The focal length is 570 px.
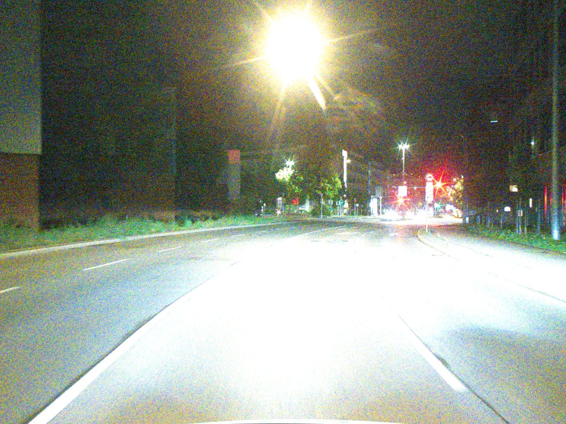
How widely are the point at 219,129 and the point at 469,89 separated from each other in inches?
1214

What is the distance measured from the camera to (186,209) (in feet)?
195

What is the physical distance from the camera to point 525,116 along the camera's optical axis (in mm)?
41295

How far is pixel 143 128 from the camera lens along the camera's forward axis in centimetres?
3679

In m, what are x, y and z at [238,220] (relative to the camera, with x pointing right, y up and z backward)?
(-3.65, -0.68, -47.08)

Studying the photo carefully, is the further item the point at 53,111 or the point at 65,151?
the point at 53,111

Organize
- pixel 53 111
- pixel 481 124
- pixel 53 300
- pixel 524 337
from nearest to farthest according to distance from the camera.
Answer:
pixel 524 337 → pixel 53 300 → pixel 53 111 → pixel 481 124

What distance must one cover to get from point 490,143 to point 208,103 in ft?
103

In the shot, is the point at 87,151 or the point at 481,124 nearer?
the point at 87,151

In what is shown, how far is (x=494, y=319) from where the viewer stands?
8.25 meters

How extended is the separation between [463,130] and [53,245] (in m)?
54.3

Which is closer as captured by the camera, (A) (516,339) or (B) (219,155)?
(A) (516,339)

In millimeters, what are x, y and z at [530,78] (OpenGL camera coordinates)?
(17165, 8820, -39865)

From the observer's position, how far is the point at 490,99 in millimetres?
64024

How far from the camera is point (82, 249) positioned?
2017cm

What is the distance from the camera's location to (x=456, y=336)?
7141mm

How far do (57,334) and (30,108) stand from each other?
76.0 feet

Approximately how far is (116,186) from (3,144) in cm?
1439

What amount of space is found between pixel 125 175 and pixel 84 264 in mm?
32547

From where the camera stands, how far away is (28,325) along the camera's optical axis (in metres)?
7.30

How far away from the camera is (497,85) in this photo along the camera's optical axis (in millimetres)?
66658

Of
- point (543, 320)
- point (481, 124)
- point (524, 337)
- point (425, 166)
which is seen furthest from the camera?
point (481, 124)

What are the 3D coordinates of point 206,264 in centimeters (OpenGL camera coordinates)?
(-212, -138, -1574)
